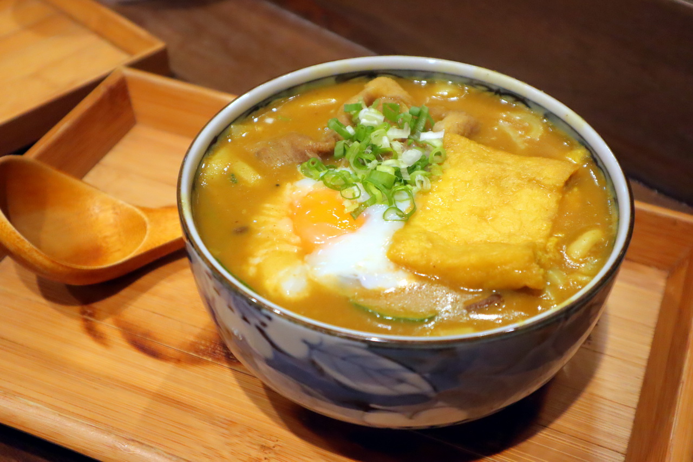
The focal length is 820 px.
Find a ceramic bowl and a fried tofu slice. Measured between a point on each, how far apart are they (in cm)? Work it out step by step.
Ceramic bowl: pixel (386, 358), depth ≈ 27.1 cm
Fried tofu slice: pixel (484, 219), depth ≈ 32.9 cm
Offset across the image ≈ 6.3 cm
Depth offset = 32.9 − 27.1 = 5.8 cm
Total distance = √(offset across the image² + depth offset²) = √(6.3² + 5.8²) = 8.6 cm
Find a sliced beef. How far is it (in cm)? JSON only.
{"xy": [292, 149], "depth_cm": 36.3}
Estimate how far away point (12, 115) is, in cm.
45.8
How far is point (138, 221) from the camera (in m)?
0.406
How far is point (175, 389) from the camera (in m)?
0.347
